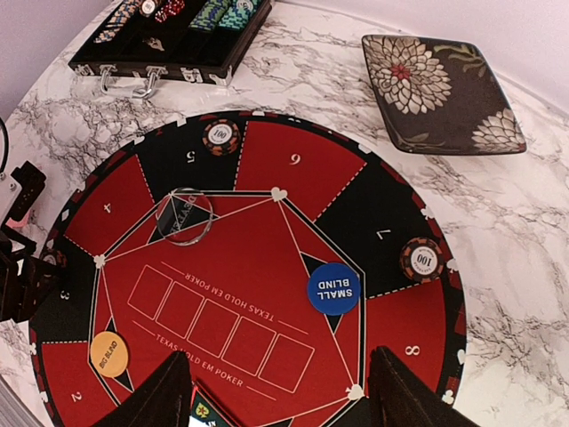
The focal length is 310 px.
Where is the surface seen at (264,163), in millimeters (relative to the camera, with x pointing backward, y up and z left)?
(-322, 51, 13)

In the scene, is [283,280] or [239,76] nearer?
[283,280]

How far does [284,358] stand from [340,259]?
0.342 feet

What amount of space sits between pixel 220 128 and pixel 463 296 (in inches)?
12.20

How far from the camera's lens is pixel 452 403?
0.220 meters

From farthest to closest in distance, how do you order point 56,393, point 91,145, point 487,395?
point 91,145
point 56,393
point 487,395

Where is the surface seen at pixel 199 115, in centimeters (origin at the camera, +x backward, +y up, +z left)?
(-35.3, 11.6, 9.4)

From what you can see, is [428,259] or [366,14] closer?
[428,259]

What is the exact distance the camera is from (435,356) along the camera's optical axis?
240mm

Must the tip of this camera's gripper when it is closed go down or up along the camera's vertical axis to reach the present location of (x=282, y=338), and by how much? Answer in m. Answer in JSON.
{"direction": "down", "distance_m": 0.062}

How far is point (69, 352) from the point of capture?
0.857ft

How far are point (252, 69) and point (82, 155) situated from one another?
257 mm

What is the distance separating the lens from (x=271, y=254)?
0.287 metres

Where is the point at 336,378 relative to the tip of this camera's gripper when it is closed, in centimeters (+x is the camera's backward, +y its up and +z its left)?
(-14.8, -9.6, -5.1)

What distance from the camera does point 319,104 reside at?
1.144ft

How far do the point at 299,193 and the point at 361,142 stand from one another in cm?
9.4

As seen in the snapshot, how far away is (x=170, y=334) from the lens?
266mm

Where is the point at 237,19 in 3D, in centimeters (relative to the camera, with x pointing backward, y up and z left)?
(-37.3, 27.1, 5.6)

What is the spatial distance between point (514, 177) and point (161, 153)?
429 mm

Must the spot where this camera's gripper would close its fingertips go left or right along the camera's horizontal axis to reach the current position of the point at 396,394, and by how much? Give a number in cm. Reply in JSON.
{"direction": "right", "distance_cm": 3.2}

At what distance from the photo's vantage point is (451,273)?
10.45 inches

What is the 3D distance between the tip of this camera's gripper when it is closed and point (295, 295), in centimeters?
18.0

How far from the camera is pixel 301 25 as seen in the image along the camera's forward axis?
40.8cm

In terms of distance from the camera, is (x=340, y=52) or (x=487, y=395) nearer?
(x=487, y=395)

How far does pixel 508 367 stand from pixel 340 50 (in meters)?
0.443

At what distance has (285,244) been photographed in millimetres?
289

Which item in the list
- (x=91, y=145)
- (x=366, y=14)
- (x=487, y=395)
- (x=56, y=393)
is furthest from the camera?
(x=366, y=14)
